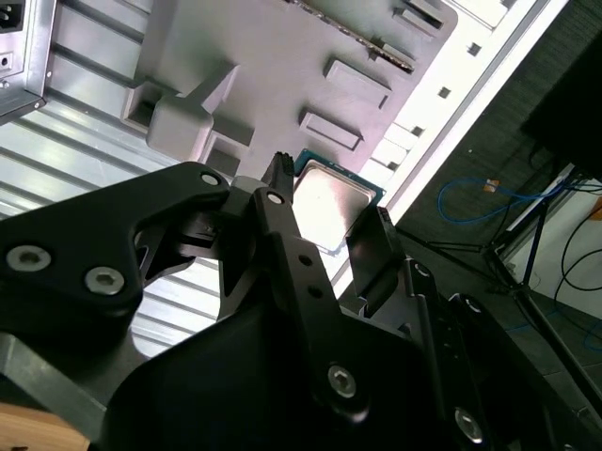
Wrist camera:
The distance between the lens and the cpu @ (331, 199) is 14.6 centimetres.
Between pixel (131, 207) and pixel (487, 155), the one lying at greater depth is pixel (487, 155).
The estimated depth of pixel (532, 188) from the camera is 132.6 centimetres.
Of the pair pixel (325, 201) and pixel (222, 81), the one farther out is pixel (222, 81).
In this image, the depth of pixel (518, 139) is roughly 122.7 centimetres.
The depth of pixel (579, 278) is 139.2 centimetres.
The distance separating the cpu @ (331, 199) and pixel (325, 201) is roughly 0.2 centimetres.
